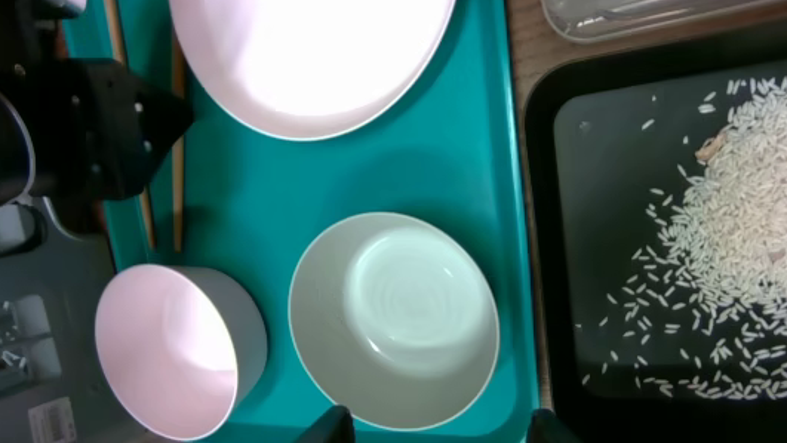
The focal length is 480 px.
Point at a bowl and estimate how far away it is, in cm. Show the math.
Location: (180, 323)
Edge pixels: (98, 353), (266, 353)
Span in pixels = 266 - 98 = 168 px
Real span ≈ 12.0 cm
Distance = focal length · real span / span in pixels = 480 · 12.0 / 168 = 34.3 cm
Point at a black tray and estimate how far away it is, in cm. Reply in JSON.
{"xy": [592, 185], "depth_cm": 25.4}
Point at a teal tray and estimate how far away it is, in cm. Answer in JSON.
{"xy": [427, 165], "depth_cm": 28.2}
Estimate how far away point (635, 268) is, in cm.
25.5
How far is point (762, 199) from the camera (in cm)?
22.9
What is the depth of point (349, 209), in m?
0.304
